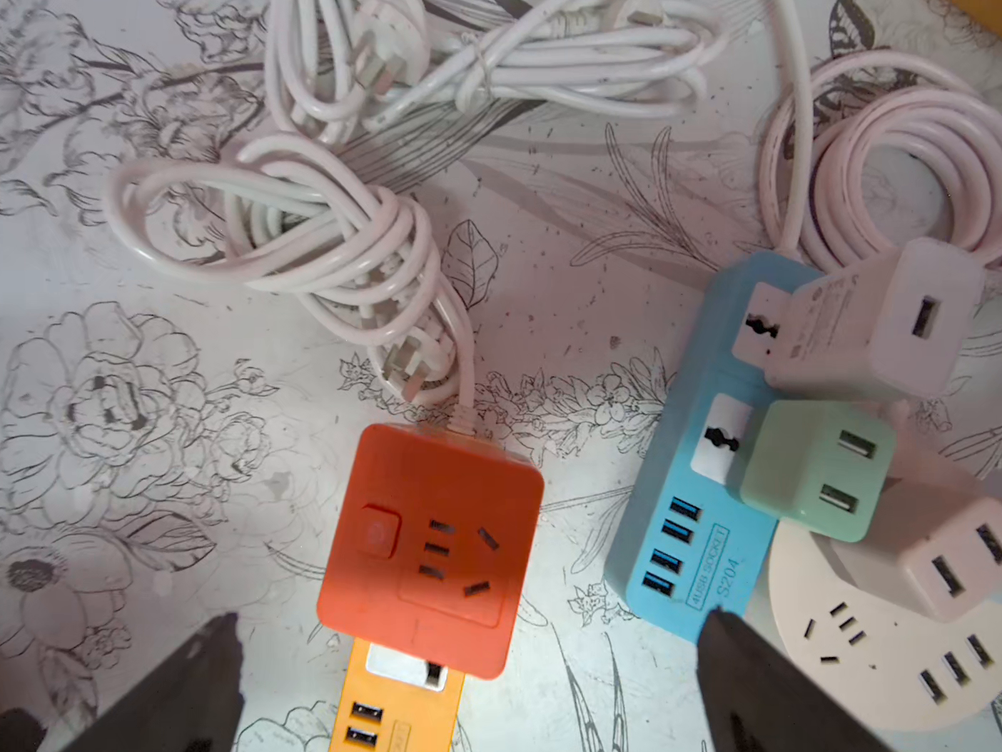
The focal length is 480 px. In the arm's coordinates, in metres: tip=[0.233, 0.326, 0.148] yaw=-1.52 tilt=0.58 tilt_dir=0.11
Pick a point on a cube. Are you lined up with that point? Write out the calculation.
Cube: at (434, 544)
Spot straight below the gripper: (479, 570)
Gap right in the picture ~ -0.014 m
Gap up in the picture ~ 0.008 m
Picture right, in the arm's axes = (cos(yaw), sin(yaw)) = (cos(-1.52), sin(-1.52)) = (0.051, -0.999)
Picture up, in the arm's axes = (-sin(yaw), cos(yaw)) = (0.999, 0.051)
Move = gap right * picture right + gap up * picture up = -0.014 * (0.051, -0.999) + 0.008 * (0.999, 0.051) = (0.007, 0.014) m
Goal = tip + move = (0.233, 0.326) + (0.007, 0.014) = (0.240, 0.340) m
Length of the move = sqrt(0.007**2 + 0.014**2) = 0.016 m
Lined up (within 0.02 m)? 0.016 < 0.02, so yes
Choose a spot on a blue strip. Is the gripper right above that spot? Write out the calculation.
Blue strip: at (680, 515)
Spot straight below the gripper: (479, 570)
Gap right in the picture ~ 0.084 m
Gap up in the picture ~ 0.006 m
Picture right, in the arm's axes = (cos(yaw), sin(yaw)) = (cos(-1.52), sin(-1.52)) = (0.051, -0.999)
Picture up, in the arm's axes = (-sin(yaw), cos(yaw)) = (0.999, 0.051)
Move = gap right * picture right + gap up * picture up = 0.084 * (0.051, -0.999) + 0.006 * (0.999, 0.051) = (0.010, -0.084) m
Goal = tip + move = (0.233, 0.326) + (0.010, -0.084) = (0.243, 0.242) m
Length of the move = sqrt(0.010**2 + (-0.084)**2) = 0.085 m
Lined up (within 0.02 m)? 0.085 >= 0.02, so no
